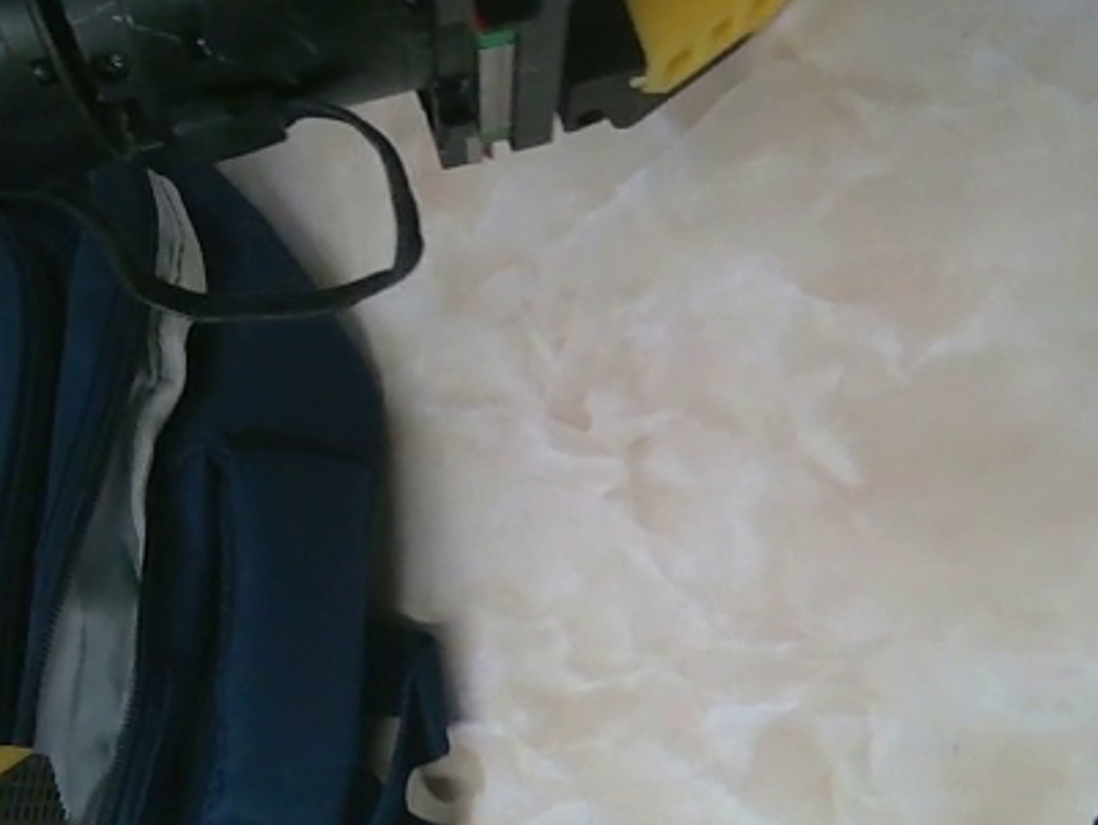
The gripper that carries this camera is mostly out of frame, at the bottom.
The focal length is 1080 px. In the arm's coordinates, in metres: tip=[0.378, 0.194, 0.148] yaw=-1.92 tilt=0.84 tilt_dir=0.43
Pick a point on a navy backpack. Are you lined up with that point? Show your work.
Navy backpack: at (4, 552)
Where the gripper would land if lowered straight down: (1032, 643)
Gap right in the image ≈ -0.252 m
Gap up in the image ≈ 0.015 m
Image right, in the arm's axes = (cos(yaw), sin(yaw)) = (cos(-1.92), sin(-1.92)) = (-0.342, -0.940)
Image up, in the arm's axes = (-sin(yaw), cos(yaw)) = (0.940, -0.342)
Move = gap right * image right + gap up * image up = -0.252 * (-0.342, -0.940) + 0.015 * (0.940, -0.342) = (0.100, 0.232) m
Target = tip + move = (0.378, 0.194) + (0.100, 0.232) = (0.478, 0.426) m
Length of the move = sqrt(0.100^2 + 0.232^2) = 0.253 m
Lined up (within 0.02 m)? 0.253 >= 0.02, so no
